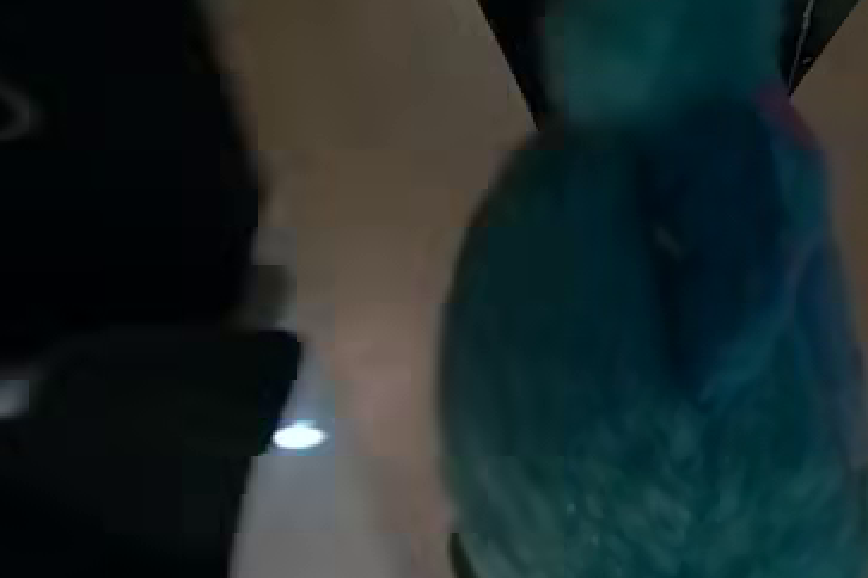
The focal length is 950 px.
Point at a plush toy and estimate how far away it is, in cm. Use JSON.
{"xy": [656, 407], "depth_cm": 6.6}
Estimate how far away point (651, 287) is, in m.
0.065
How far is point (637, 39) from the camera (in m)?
0.065
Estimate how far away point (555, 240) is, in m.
0.068
